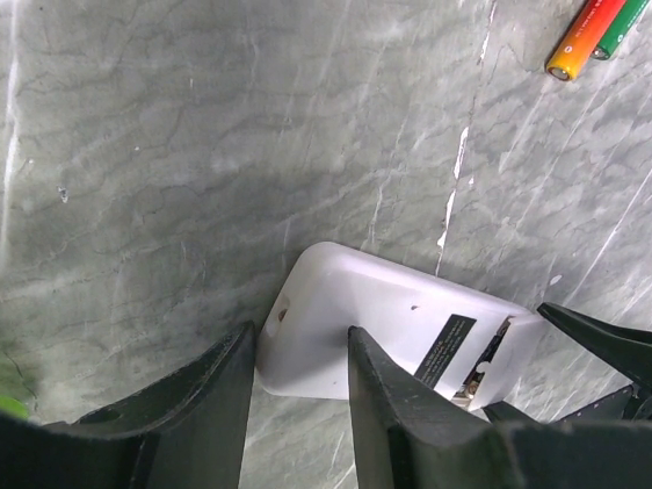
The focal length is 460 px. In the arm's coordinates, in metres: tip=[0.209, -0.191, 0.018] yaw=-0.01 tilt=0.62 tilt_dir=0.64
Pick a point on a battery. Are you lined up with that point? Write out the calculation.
Battery: pixel (572, 41)
Where the gripper would land if it went straight down: (301, 335)
Gap right in the image ≈ 0.103 m
Gap up in the image ≈ 0.085 m
Image right, in the arm's axes = (cos(yaw), sin(yaw)) = (cos(-0.01), sin(-0.01)) = (1.000, -0.010)
Image up, in the arm's axes = (-sin(yaw), cos(yaw)) = (0.010, 1.000)
Move = gap right * image right + gap up * image up = 0.103 * (1.000, -0.010) + 0.085 * (0.010, 1.000) = (0.104, 0.084) m
Goal = tip + move = (0.209, -0.191) + (0.104, 0.084) = (0.313, -0.107) m
Distance to move = sqrt(0.104^2 + 0.084^2) = 0.134 m
Lined up (within 0.02 m)? 0.134 >= 0.02, so no
